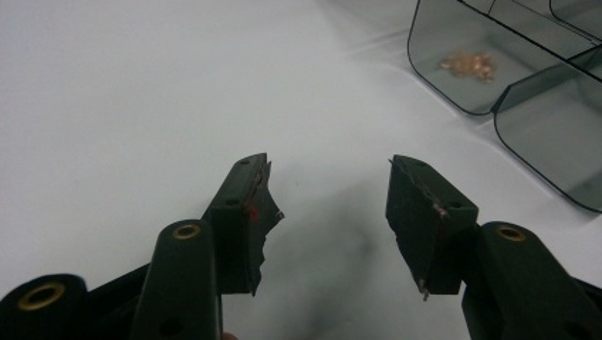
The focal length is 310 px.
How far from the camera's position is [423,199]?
0.248 ft

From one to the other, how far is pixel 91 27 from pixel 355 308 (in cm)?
23.6

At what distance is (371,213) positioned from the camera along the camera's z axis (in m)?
0.123

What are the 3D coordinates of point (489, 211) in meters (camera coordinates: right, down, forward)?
(0.075, 0.017, 0.123)

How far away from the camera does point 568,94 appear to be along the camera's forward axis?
15.7 cm

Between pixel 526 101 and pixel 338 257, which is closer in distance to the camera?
pixel 338 257

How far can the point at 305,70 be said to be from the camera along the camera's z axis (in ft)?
0.579

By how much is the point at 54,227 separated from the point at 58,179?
2.5cm

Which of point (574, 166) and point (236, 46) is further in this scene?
point (236, 46)

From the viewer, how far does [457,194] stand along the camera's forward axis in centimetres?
7.3

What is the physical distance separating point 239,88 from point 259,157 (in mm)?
85

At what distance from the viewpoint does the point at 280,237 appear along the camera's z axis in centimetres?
11.7

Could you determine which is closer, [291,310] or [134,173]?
[291,310]

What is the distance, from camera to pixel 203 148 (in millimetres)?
143

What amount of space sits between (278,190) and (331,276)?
0.135 ft

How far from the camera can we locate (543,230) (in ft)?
0.387

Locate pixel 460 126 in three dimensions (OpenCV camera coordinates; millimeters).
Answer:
(78, -21, 150)

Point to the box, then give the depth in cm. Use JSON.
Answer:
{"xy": [554, 133], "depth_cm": 14.4}
